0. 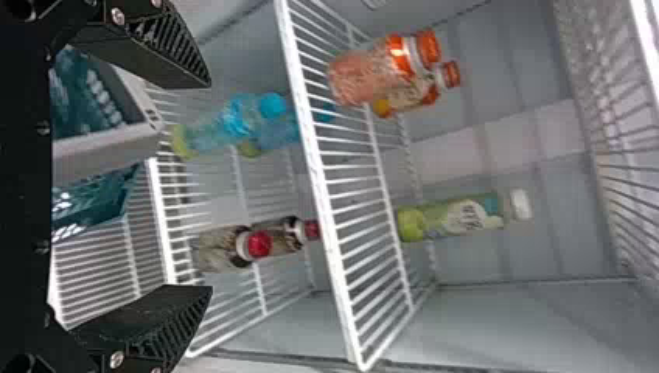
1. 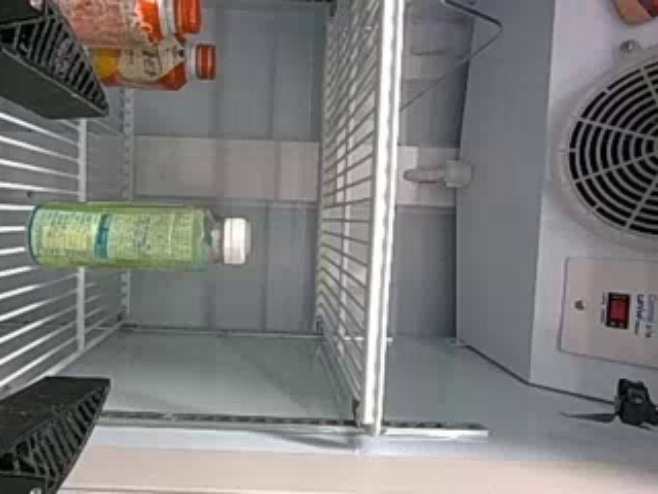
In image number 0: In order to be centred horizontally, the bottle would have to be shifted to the left.
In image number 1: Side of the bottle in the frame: left.
